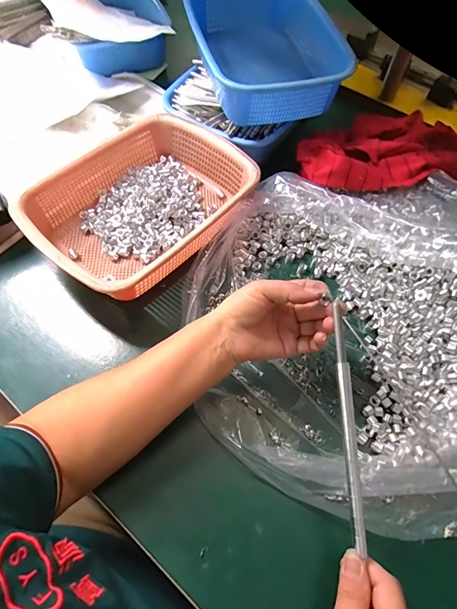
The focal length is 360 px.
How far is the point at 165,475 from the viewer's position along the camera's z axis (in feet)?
1.234

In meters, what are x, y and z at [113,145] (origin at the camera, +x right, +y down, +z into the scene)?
(-0.168, -0.232, 0.519)

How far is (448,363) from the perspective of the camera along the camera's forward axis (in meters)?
0.427

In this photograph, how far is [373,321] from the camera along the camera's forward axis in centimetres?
46.6

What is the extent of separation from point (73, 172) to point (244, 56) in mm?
348

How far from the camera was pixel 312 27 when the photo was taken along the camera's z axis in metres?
0.554

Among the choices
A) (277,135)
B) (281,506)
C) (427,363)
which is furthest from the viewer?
(277,135)

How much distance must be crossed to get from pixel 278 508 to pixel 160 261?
29.2cm

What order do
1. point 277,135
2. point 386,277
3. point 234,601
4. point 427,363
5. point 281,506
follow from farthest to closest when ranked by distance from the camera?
point 277,135
point 386,277
point 427,363
point 281,506
point 234,601

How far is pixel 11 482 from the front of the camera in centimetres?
24.0

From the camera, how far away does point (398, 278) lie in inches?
18.88

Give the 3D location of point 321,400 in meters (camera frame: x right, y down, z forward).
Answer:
(0.110, 0.113, 0.422)

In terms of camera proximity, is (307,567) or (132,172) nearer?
(307,567)

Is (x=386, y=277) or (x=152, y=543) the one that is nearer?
(x=152, y=543)

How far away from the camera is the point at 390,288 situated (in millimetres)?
475

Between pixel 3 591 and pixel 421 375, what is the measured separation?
425mm

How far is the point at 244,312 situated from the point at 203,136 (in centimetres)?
32.9

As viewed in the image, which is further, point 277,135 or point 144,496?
point 277,135

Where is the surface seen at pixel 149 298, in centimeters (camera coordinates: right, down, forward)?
(-10.6, -0.8, 47.6)

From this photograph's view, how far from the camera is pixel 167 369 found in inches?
13.56

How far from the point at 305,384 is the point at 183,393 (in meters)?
0.157

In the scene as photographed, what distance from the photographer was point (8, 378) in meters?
0.420

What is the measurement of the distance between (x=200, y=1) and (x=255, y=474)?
69.4 cm
